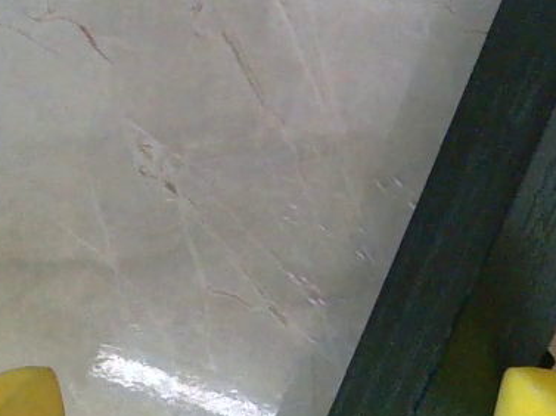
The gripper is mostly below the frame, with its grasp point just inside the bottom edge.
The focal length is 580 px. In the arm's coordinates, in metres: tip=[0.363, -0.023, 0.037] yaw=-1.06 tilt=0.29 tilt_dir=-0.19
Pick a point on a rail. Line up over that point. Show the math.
Rail: pixel (550, 163)
Where the gripper would land: (260, 339)
Gap right in the image ≈ 0.038 m
Gap up in the image ≈ 0.039 m
Image right, in the arm's axes = (cos(yaw), sin(yaw)) = (cos(-1.06), sin(-1.06)) = (0.489, -0.872)
Image up, in the arm's axes = (-sin(yaw), cos(yaw)) = (0.872, 0.489)
Move = gap right · image right + gap up · image up = 0.038 · (0.489, -0.872) + 0.039 · (0.872, 0.489) = (0.053, -0.014) m
New position = tip + move = (0.363, -0.023) + (0.053, -0.014) = (0.416, -0.037) m
Distance to move = √(0.053² + (-0.014)²) = 0.055 m
Lined up before moving (within 0.02 m)? 0.055 ≥ 0.02, so no
